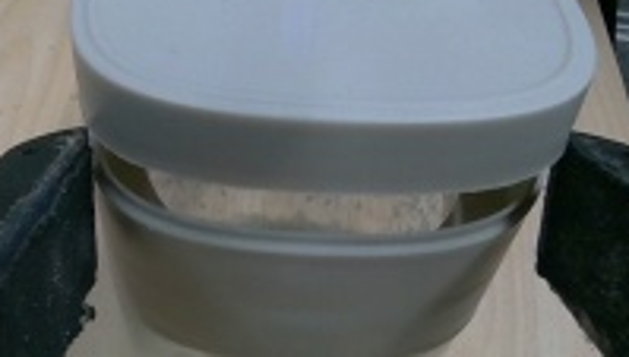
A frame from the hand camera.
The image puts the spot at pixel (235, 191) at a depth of 82 millimetres.
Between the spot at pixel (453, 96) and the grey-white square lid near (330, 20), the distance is 18 millimetres.
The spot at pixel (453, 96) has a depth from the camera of 78 millimetres.
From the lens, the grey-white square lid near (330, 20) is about 85 millimetres away.
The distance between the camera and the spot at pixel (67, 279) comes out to 86 millimetres.
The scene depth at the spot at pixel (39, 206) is 77 millimetres.
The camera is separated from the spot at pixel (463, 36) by 85 millimetres.
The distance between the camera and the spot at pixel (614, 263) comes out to 89 millimetres.
